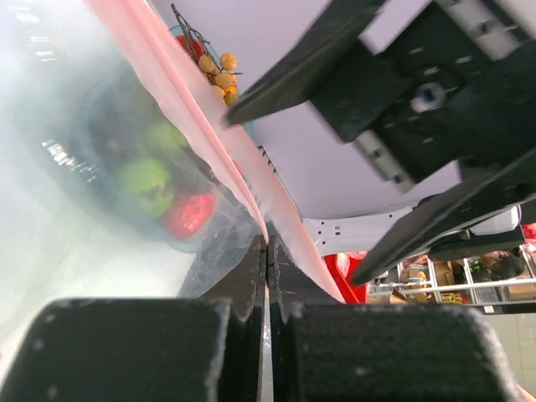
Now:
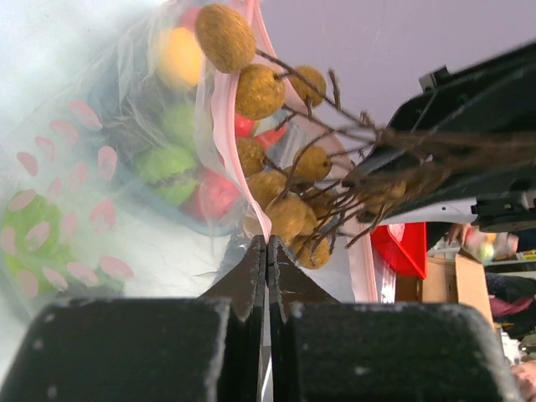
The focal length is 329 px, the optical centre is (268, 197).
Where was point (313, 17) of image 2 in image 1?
hidden
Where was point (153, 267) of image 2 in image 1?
[117, 280]
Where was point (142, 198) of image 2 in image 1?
[114, 208]
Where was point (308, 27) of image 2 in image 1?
hidden
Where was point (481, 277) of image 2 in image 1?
hidden
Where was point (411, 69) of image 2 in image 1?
hidden
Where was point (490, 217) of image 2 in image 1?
moved
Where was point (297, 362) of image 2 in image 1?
on the gripper
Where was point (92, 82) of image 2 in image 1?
[78, 87]
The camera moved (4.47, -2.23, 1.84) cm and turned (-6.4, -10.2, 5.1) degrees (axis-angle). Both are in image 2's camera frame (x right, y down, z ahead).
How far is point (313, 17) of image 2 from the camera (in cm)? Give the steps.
In image 1: hidden, so can't triangulate
Depth by eye: about 61.3 cm
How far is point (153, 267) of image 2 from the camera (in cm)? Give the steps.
In image 1: (117, 280)
Lens distortion: small
With the camera's turn undone = (117, 280) rotated by (6.4, 10.2, -5.1) degrees = (191, 248)
Parallax in x = 191 - 153 = 38 px
Pixels from centre = 191 - 268 = -77 px
Depth = (focal length * move right - pixels from centre * move ahead) / parallax = (329 * 4.47 - (-77) * 1.84) / 38 = (1470.63 - (-141.68)) / 38 = 1612.31 / 38 = 42.4 cm
